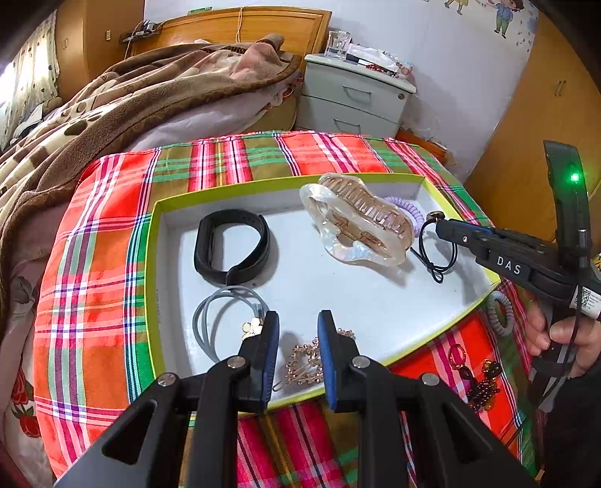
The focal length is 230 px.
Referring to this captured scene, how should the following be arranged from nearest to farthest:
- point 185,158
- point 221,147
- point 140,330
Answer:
point 140,330, point 185,158, point 221,147

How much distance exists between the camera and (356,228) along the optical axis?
0.548 feet

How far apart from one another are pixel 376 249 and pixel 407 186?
11.9 centimetres

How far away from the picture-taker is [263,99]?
1.763 ft

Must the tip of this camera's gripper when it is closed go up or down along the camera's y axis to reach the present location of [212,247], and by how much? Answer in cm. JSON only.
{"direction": "up", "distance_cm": 4.3}

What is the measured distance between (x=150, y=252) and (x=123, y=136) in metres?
0.338

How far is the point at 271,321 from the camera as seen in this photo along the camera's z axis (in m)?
0.104

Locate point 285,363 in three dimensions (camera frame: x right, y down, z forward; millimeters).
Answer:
(-7, 63, 129)

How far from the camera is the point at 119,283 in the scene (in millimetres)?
138

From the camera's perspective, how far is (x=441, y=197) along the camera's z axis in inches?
8.38

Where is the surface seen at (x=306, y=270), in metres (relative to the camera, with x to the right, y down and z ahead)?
(0.007, 0.009, 0.169)

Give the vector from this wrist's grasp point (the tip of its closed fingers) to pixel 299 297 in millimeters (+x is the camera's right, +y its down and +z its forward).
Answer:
(2, -8, 26)

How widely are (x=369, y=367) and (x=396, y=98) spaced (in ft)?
2.831

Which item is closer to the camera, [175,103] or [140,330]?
[140,330]

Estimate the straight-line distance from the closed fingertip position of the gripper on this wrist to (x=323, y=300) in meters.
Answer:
0.033

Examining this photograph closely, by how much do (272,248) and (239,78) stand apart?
595mm

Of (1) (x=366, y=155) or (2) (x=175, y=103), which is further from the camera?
(2) (x=175, y=103)

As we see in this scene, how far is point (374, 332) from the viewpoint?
0.489 ft

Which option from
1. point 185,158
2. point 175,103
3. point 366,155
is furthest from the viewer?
point 175,103

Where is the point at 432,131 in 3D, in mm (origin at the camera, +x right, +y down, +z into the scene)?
(681, -638, 884)

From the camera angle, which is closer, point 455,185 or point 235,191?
point 235,191

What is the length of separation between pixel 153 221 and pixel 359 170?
0.771ft

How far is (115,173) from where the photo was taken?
0.643 feet

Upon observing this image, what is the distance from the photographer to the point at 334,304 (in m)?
0.157

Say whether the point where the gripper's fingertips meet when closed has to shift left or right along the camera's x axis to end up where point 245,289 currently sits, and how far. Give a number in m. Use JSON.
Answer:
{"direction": "left", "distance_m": 0.035}

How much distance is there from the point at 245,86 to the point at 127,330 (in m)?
0.561

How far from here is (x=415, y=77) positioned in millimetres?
795
